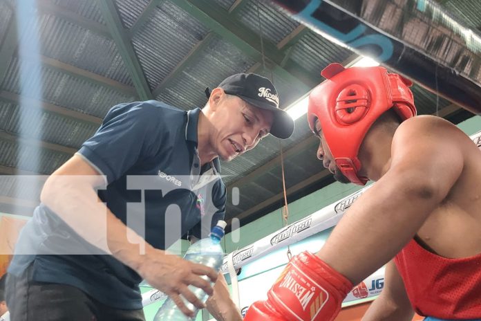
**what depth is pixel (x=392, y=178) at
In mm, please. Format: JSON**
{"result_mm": 1018}

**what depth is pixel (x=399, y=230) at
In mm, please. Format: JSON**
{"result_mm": 997}

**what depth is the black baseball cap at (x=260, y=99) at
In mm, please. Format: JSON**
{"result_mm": 1691}

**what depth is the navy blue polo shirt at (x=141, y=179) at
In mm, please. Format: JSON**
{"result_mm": 1468}

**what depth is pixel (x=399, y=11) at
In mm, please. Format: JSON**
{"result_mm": 1036}

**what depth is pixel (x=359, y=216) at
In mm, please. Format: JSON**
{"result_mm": 1010}

